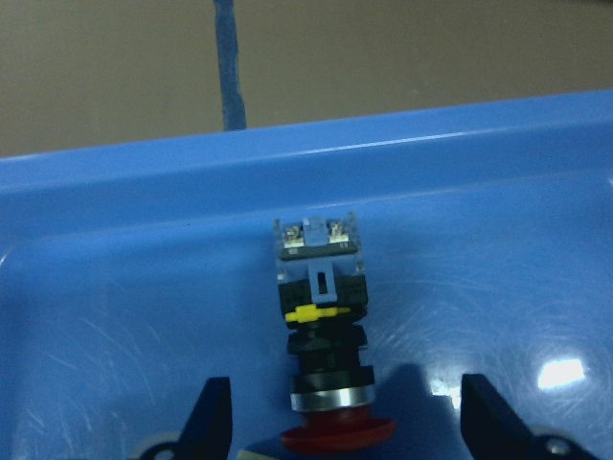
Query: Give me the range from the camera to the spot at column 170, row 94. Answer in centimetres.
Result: ~20.9 cm
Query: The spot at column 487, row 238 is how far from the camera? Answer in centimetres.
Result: ~19.0 cm
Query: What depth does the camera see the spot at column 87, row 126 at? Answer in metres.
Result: ~0.203 m
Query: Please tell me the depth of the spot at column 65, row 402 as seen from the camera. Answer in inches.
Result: ~6.6 in
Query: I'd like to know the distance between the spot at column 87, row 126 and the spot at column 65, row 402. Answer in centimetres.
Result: ~11.8 cm
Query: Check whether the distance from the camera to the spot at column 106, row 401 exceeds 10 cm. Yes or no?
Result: Yes
